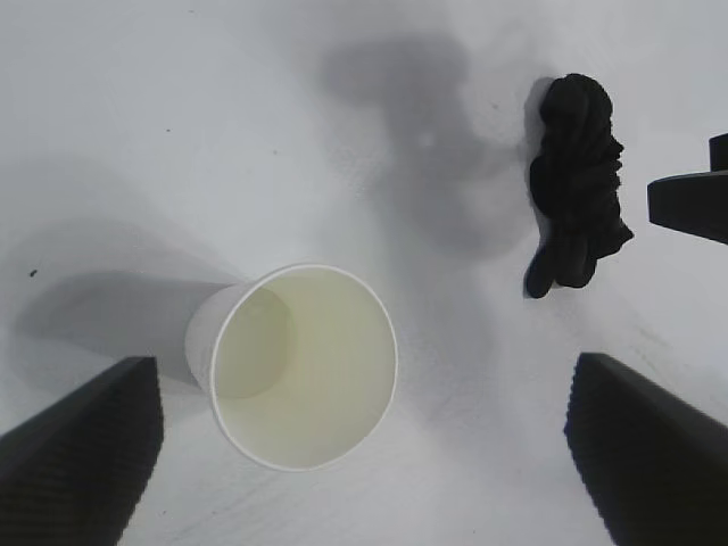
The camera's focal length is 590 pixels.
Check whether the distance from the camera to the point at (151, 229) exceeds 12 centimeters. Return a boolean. true
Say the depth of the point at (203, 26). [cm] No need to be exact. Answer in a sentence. The point at (203, 26) appears at a camera distance of 25 centimeters.
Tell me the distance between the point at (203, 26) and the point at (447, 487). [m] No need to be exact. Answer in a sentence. Measured in 3D, the distance from the point at (203, 26) to the point at (447, 487) is 0.25 meters.
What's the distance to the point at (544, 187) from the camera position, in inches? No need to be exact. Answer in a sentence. The distance from the camera to the point at (544, 187) is 13 inches.
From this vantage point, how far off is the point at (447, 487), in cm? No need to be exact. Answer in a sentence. The z-distance from the camera to the point at (447, 487) is 31 centimeters.
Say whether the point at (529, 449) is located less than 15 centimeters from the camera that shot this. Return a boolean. false
